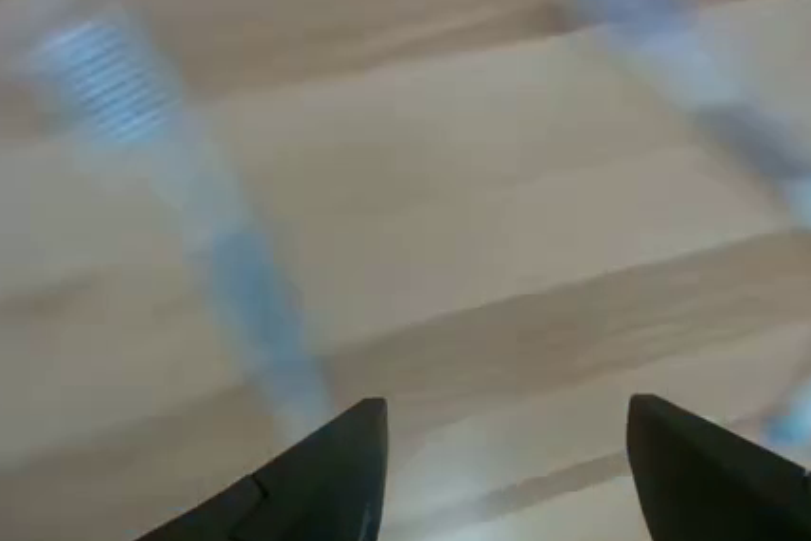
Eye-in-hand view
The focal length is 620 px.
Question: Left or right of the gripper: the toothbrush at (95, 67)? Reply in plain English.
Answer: Relative to the end effector, the toothbrush at (95, 67) falls on the left.

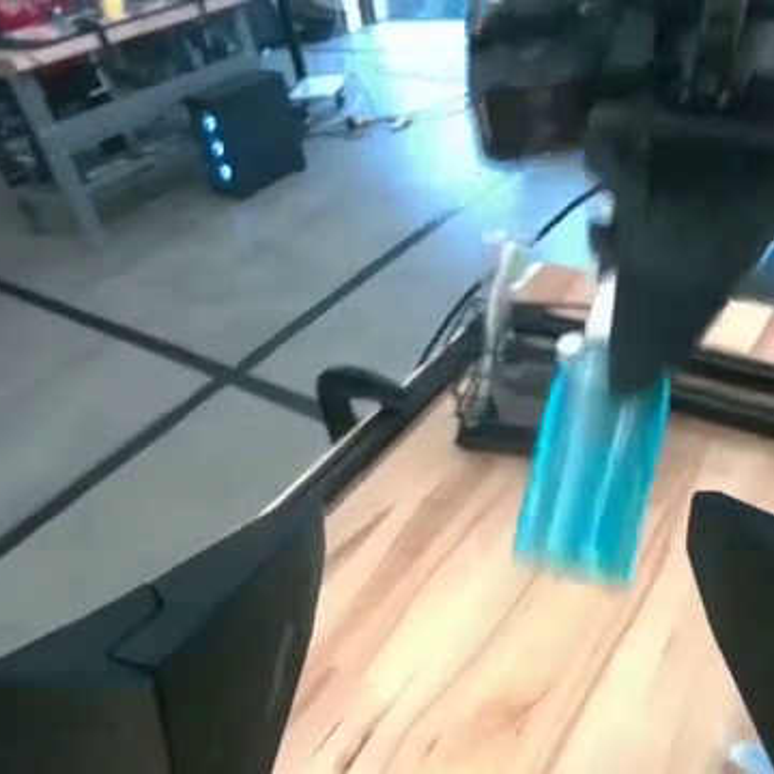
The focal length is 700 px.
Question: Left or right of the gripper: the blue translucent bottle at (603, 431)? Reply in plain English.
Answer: Relative to the end effector, the blue translucent bottle at (603, 431) falls on the right.

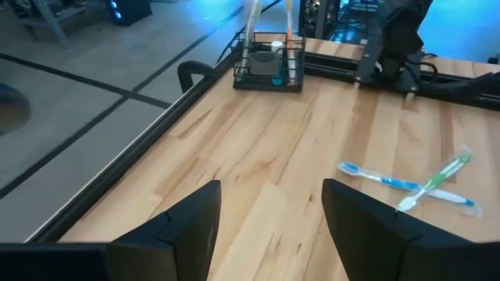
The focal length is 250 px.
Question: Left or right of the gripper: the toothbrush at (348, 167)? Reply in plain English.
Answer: Relative to the end effector, the toothbrush at (348, 167) falls on the right.

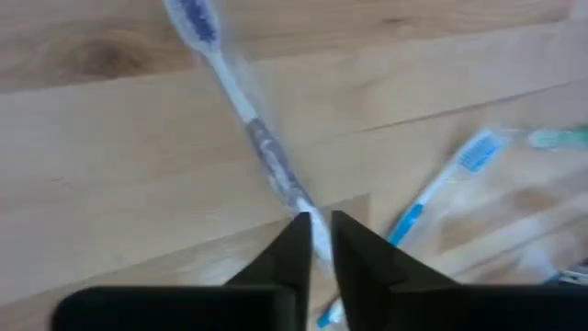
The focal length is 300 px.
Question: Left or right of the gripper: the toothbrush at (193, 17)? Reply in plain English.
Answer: Relative to the end effector, the toothbrush at (193, 17) falls on the left.

